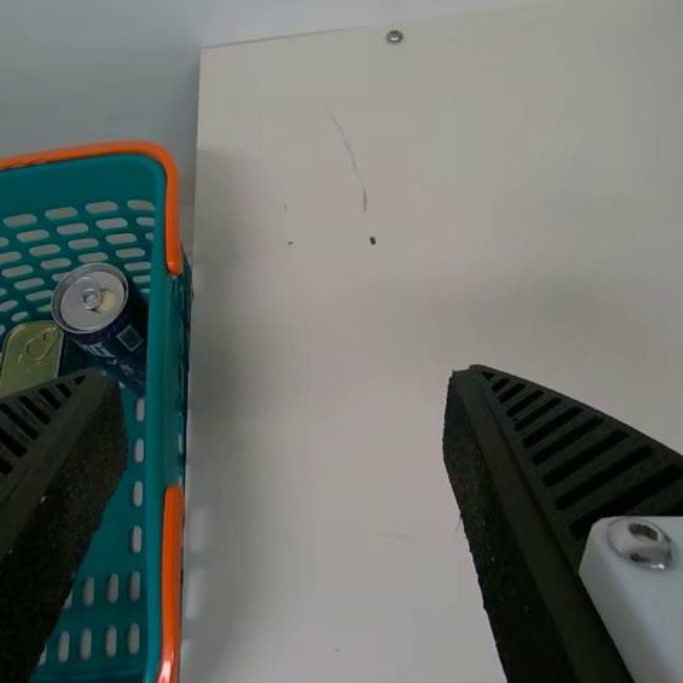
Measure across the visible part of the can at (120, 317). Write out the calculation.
True size ~ 5.2 cm
Endpoints: (89, 352), (140, 295)
Size in the image = sqrt((140 - 89)**2 + (352 - 295)**2) = 76 px
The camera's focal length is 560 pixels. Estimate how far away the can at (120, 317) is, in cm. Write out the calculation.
Depth = focal length * true size / size in the image = 560 * 5.2 / 76 = 38.3 cm
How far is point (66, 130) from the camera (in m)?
0.556
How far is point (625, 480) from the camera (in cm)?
8.2
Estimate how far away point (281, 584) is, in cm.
30.1
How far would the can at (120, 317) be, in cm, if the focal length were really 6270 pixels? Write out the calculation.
Depth = focal length * true size / size in the image = 6270 * 5.2 / 76 = 429.0 cm
